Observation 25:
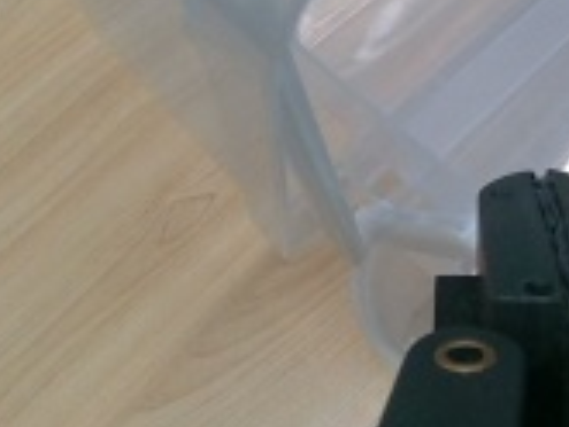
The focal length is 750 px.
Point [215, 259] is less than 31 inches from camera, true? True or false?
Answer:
True.
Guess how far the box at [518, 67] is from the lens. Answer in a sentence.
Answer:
The z-distance from the camera to the box at [518, 67] is 13.8 inches.
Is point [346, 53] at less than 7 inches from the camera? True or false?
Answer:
False.
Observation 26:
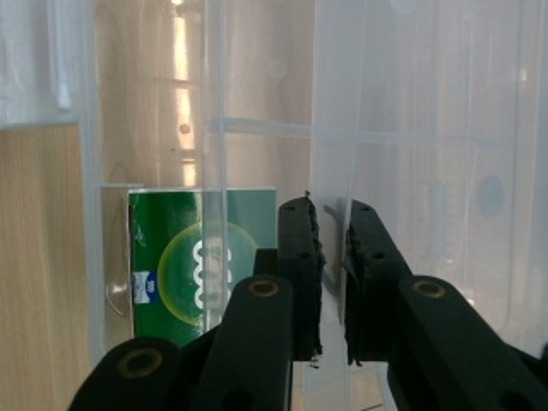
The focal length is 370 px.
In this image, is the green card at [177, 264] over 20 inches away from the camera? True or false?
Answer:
False.
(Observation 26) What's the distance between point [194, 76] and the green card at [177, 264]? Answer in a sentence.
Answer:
The distance separating point [194, 76] and the green card at [177, 264] is roughly 5.6 inches.
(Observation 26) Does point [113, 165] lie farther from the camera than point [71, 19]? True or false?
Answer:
True.
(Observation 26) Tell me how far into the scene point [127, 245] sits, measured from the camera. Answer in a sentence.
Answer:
Point [127, 245] sits 6.9 inches from the camera.
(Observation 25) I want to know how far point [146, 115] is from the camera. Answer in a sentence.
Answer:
In camera coordinates, point [146, 115] has a depth of 15.2 inches.
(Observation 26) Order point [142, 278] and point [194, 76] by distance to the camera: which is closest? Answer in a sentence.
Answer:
Between point [142, 278] and point [194, 76], the one more in the foreground is point [142, 278].
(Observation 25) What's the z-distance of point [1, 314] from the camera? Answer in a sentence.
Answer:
Point [1, 314] sits 14.2 inches from the camera.
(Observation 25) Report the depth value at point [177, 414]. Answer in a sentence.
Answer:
The camera sees point [177, 414] at a depth of 12.9 inches.
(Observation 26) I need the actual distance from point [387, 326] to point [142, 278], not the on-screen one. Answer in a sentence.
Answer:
The distance of point [387, 326] from point [142, 278] is about 5.1 inches.
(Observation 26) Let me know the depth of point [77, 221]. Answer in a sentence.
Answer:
The distance from the camera to point [77, 221] is 9.3 inches.
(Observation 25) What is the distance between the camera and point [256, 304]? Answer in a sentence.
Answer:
Measured from the camera, point [256, 304] is 13.3 inches away.
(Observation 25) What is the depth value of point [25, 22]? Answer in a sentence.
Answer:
The photo places point [25, 22] at a depth of 16.6 inches.
